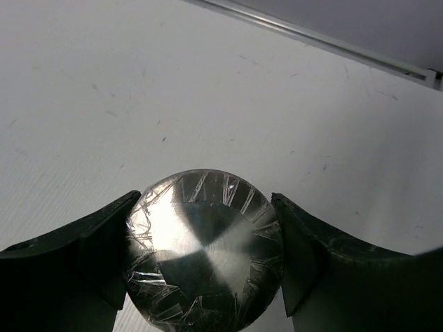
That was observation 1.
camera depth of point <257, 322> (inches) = 9.4
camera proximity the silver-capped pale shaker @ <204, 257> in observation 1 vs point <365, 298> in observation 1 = point <365, 298> in observation 1
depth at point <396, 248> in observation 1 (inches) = 10.4
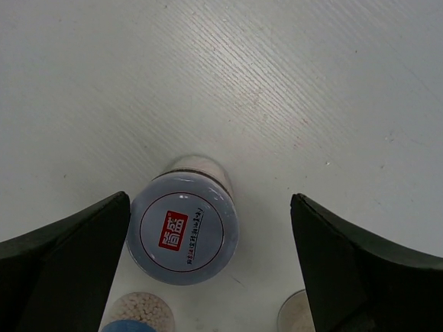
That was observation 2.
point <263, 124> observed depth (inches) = 9.6
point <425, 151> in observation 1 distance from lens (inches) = 11.7
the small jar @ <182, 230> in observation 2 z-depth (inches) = 6.2
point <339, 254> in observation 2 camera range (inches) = 3.5
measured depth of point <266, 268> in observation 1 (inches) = 3.9
